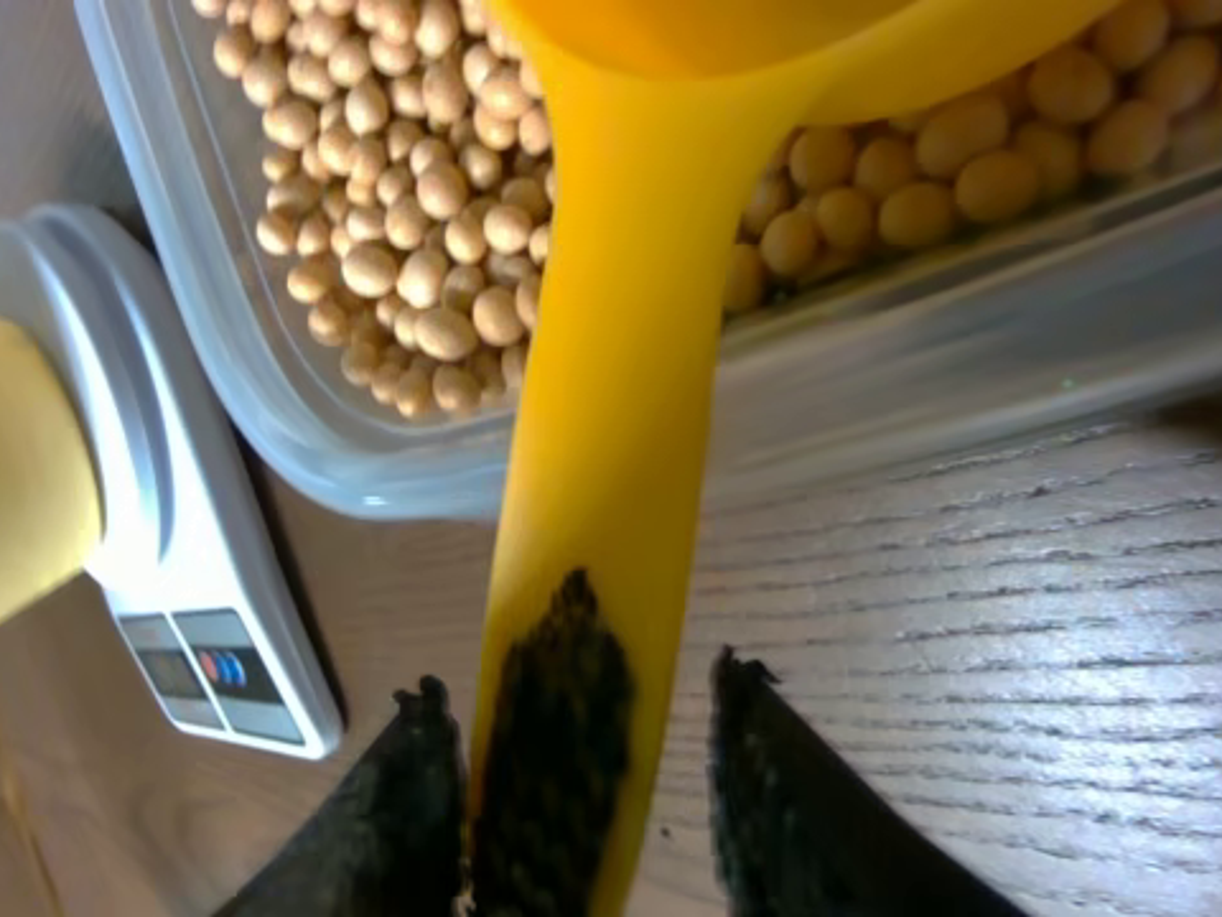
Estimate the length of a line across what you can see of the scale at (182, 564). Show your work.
Physical size ≈ 21.3 cm
Edge pixels: (42, 206), (257, 748)
Apparent size = √((257 - 42)² + (748 - 206)²) = 583 px
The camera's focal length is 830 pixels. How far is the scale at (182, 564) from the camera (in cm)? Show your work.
Depth = focal length × physical size / apparent size = 830 × 21.3 / 583 = 30.3 cm
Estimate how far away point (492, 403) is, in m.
0.102
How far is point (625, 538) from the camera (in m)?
0.070
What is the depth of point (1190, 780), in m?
0.116
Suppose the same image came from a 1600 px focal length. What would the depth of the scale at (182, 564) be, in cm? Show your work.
Depth = focal length × physical size / apparent size = 1600 × 21.3 / 583 = 58.5 cm
